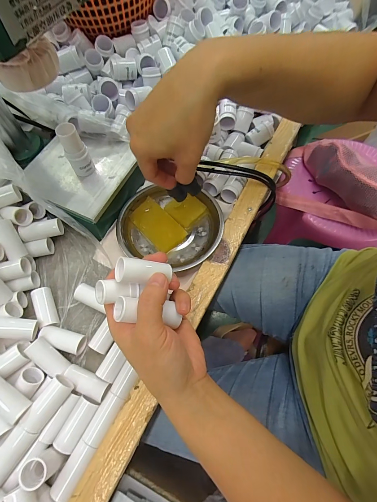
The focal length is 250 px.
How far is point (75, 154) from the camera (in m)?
0.28
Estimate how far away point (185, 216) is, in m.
0.32
